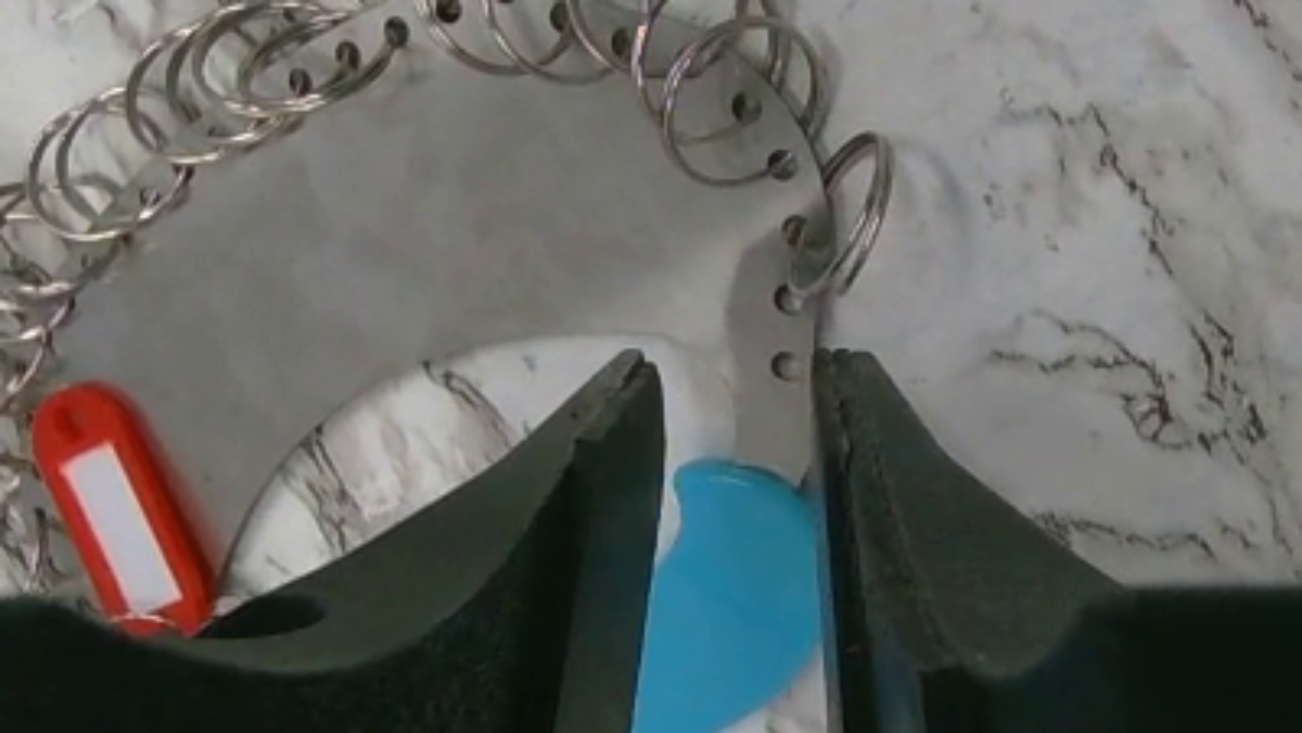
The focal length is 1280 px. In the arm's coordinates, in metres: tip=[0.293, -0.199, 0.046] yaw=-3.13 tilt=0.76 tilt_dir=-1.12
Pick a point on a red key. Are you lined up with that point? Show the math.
Red key: at (122, 516)
Going straight down, the gripper lands at: (823, 319)
Error right in the image ~ -0.130 m
Error up in the image ~ -0.047 m
Image right, in the arm's axes = (cos(yaw), sin(yaw)) = (cos(-3.13), sin(-3.13)) = (-1.000, -0.012)
Image up, in the arm's axes = (-sin(yaw), cos(yaw)) = (0.012, -1.000)
Move = error right * image right + error up * image up = -0.130 * (-1.000, -0.012) + (-0.047) * (0.012, -1.000) = (0.129, 0.049) m
Target = tip + move = (0.293, -0.199) + (0.129, 0.049) = (0.422, -0.150) m
Distance to move = sqrt(0.129**2 + 0.049**2) = 0.138 m
Lined up (within 0.02 m)? 0.138 >= 0.02, so no
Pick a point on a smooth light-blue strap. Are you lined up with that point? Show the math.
Smooth light-blue strap: at (724, 617)
Going straight down, the gripper lands at: (823, 319)
Error right in the image ~ -0.016 m
Error up in the image ~ -0.047 m
Image right, in the arm's axes = (cos(yaw), sin(yaw)) = (cos(-3.13), sin(-3.13)) = (-1.000, -0.012)
Image up, in the arm's axes = (-sin(yaw), cos(yaw)) = (0.012, -1.000)
Move = error right * image right + error up * image up = -0.016 * (-1.000, -0.012) + (-0.047) * (0.012, -1.000) = (0.015, 0.047) m
Target = tip + move = (0.293, -0.199) + (0.015, 0.047) = (0.308, -0.152) m
Distance to move = sqrt(0.015**2 + 0.047**2) = 0.049 m
Lined up (within 0.02 m)? 0.049 >= 0.02, so no
